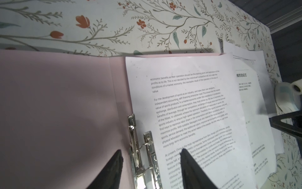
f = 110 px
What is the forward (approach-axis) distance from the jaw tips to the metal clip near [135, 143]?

about 3.0 cm

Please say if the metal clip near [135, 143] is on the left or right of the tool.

left

